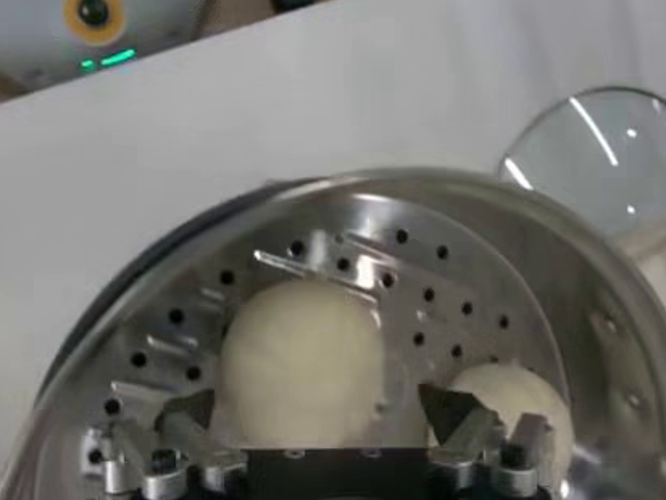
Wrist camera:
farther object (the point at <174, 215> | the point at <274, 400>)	point at <174, 215>
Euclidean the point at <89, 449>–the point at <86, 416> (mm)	15
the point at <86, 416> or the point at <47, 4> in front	point at <86, 416>
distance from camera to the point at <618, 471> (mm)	278
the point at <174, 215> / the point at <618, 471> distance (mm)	307
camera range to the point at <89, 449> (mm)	218
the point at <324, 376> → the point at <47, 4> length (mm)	801
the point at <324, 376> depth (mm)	239
